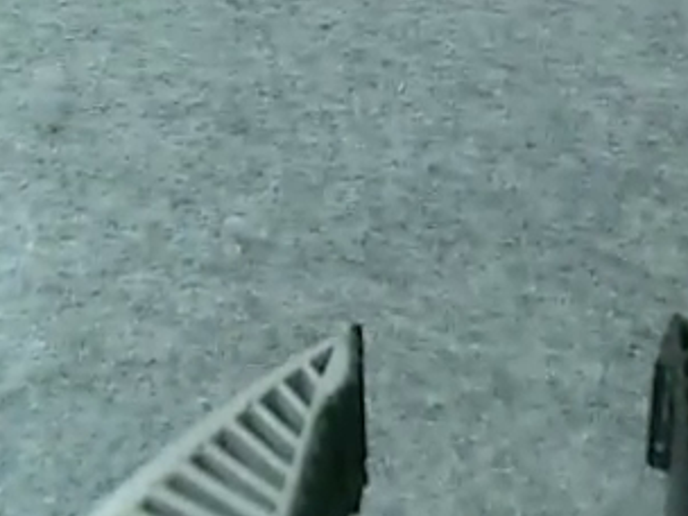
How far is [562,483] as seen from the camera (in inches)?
9.49

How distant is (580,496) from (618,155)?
5.25 inches

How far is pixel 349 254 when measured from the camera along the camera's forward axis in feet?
0.98

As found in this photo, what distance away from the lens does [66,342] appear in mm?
278

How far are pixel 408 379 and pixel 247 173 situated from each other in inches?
3.80

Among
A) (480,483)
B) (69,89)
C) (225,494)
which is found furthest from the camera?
(69,89)

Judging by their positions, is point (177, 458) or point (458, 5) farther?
point (458, 5)

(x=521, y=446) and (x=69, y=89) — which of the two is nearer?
(x=521, y=446)

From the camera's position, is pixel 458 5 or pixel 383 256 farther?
pixel 458 5

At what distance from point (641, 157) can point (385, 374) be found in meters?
0.12

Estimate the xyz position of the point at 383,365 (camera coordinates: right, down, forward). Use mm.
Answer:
(10, 28, 268)

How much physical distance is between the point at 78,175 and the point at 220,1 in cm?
11.0

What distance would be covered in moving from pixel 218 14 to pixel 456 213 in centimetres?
14.2

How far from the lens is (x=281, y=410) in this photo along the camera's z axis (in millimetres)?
112

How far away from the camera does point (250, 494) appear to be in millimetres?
98

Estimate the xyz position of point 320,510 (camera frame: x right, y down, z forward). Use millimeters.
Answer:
(-2, 25, 104)

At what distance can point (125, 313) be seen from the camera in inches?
11.20

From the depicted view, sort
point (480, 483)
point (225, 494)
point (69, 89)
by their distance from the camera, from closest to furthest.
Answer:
point (225, 494)
point (480, 483)
point (69, 89)

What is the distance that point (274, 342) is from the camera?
0.28 m

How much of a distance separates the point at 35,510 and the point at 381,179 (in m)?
0.14

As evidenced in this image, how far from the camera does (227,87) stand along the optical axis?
0.36m

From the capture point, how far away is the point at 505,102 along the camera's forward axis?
1.151ft

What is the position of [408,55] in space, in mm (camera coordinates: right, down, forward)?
(23, -75, 373)
